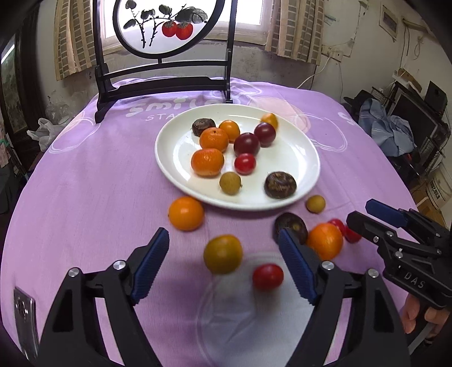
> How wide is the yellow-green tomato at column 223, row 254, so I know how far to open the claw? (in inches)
Something like 1.5 inches.
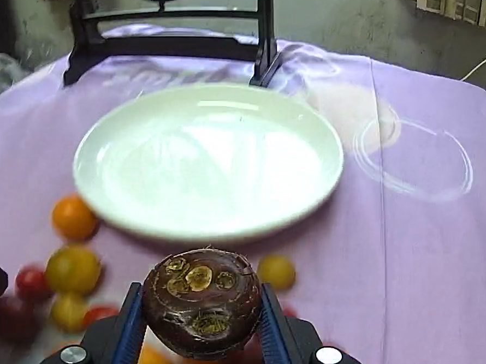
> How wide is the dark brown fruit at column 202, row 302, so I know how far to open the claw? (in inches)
Something like 1.5 inches.
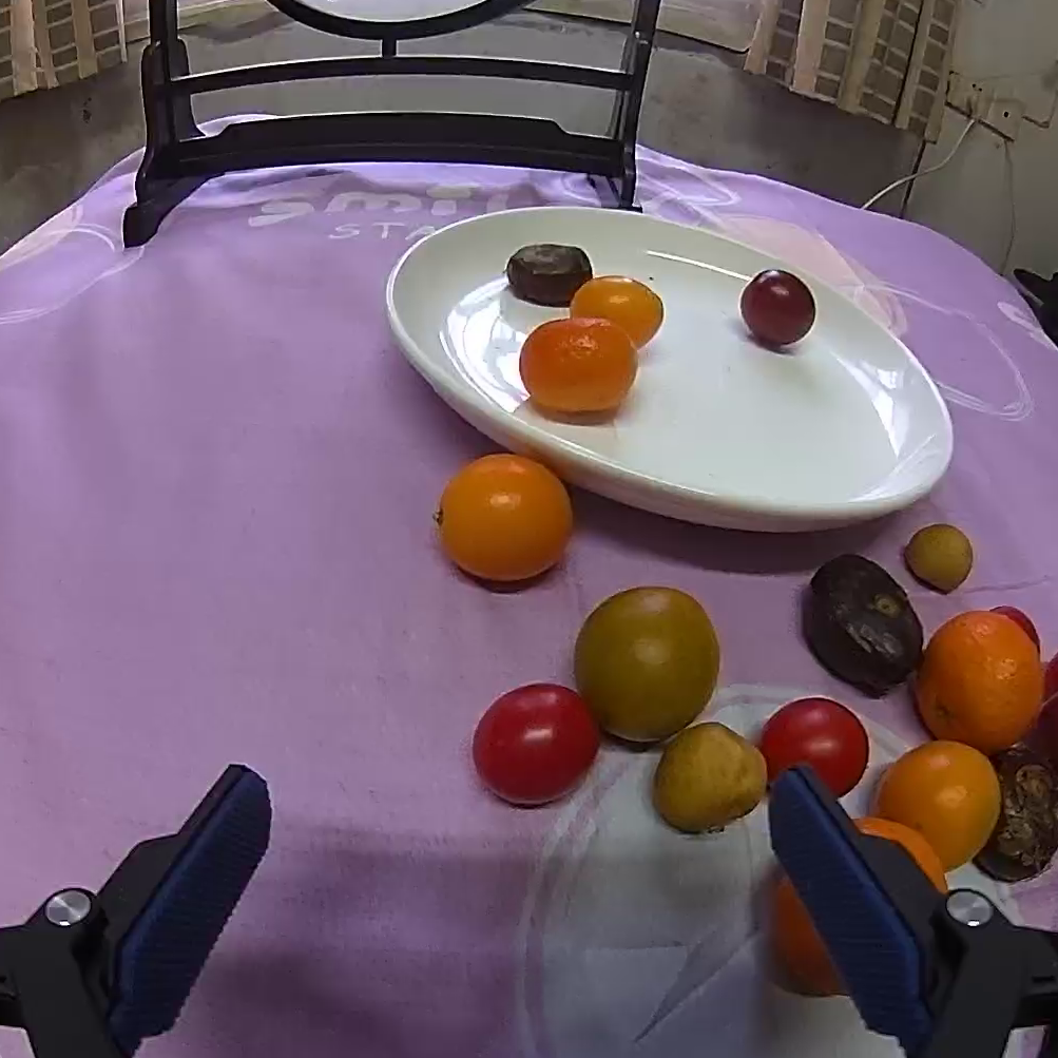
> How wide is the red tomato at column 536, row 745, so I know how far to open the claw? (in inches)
Something like 1.2 inches.
